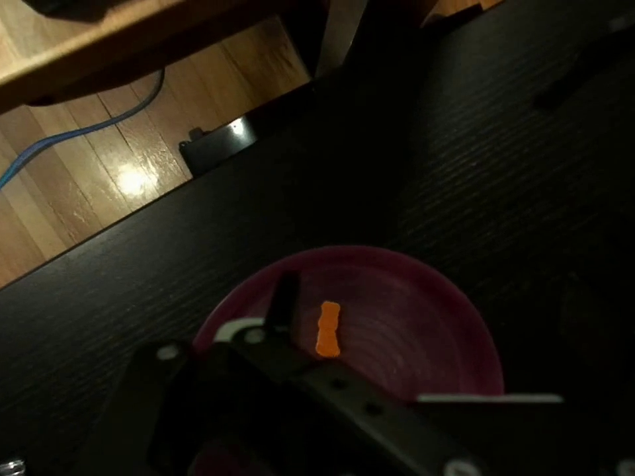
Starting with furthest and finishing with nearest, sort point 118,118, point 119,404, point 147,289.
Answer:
point 118,118
point 147,289
point 119,404

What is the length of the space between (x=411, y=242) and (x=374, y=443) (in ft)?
0.732

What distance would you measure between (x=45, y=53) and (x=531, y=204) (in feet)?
0.888

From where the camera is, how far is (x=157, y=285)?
0.282 m

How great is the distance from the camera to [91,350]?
282 millimetres

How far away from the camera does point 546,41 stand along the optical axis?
29.0 cm

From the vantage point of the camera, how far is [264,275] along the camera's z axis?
0.899 ft

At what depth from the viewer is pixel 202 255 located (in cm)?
28.3

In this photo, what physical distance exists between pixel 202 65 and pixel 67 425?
2.808ft

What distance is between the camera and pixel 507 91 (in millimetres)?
290

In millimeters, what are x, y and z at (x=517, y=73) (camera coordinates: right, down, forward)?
(121, -100, 289)

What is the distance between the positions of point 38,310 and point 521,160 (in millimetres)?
295

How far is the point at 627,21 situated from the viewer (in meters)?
0.287

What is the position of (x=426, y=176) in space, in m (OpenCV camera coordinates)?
(0.066, -0.037, 0.289)

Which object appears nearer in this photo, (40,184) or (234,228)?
(234,228)

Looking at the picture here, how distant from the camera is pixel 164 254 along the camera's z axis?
11.07 inches

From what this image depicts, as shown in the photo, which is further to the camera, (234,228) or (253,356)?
(234,228)

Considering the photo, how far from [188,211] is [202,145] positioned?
2.126 ft

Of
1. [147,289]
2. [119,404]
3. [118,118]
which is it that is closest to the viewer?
[119,404]

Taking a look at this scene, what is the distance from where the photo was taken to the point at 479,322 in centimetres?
27.5

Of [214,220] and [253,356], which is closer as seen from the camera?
[253,356]

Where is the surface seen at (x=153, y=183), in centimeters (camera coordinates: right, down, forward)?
(-33.4, -11.1, 100.8)

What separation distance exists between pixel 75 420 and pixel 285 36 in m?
0.900
